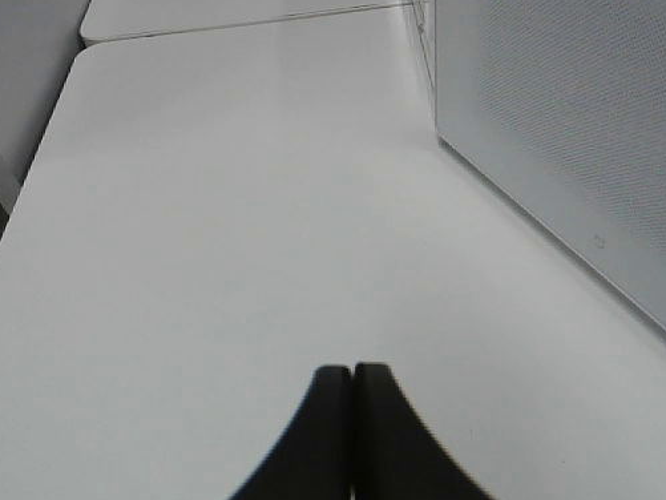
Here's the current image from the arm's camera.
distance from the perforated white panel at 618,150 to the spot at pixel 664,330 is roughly 124mm
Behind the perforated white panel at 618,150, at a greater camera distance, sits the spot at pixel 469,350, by 57mm.
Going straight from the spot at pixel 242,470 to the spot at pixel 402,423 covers 312mm.
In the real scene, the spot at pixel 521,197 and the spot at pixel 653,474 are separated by 203mm, point to point.
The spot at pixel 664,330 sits 405mm from the camera.
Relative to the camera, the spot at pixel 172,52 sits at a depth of 700mm.
